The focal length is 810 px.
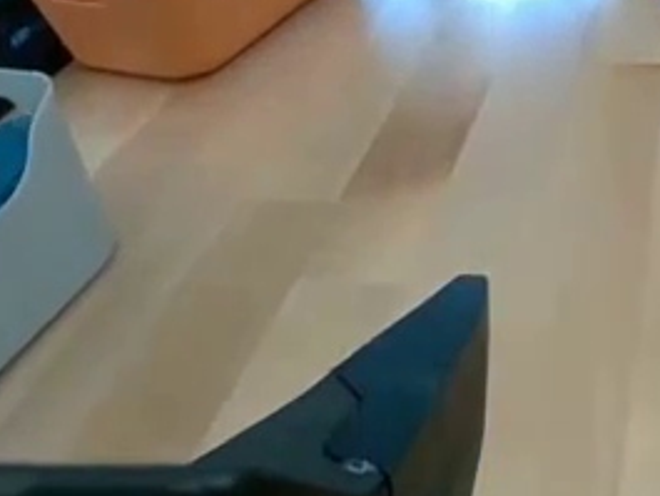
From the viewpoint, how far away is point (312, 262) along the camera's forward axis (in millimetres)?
343

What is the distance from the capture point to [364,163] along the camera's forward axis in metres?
0.389

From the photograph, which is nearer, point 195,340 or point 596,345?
point 596,345

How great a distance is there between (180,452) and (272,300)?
0.226 feet

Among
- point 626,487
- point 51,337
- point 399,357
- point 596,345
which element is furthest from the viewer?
point 51,337

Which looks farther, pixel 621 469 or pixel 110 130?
pixel 110 130

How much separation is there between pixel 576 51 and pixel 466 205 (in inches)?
5.35

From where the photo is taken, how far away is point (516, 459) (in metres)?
0.247

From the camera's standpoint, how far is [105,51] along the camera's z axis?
0.507 metres

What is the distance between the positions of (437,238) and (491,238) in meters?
0.023

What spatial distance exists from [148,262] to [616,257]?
199mm

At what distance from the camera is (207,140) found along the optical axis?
0.439 metres

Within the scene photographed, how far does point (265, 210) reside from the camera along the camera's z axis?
380 millimetres

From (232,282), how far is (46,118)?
0.307ft

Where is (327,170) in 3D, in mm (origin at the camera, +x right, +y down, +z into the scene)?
(0, -37, 391)

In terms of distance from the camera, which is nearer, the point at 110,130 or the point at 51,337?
the point at 51,337

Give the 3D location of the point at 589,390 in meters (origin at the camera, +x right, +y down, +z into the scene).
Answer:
(0.084, 0.047, 0.257)

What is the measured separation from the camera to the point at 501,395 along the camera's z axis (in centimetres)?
26.7

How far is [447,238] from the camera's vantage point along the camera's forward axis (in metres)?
0.333

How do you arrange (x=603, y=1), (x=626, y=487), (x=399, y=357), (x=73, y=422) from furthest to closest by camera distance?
1. (x=603, y=1)
2. (x=73, y=422)
3. (x=626, y=487)
4. (x=399, y=357)

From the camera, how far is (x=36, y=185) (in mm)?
334

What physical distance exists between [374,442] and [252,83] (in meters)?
0.426

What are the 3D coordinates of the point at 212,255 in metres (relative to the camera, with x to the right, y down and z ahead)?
(-0.047, 0.003, 0.365)
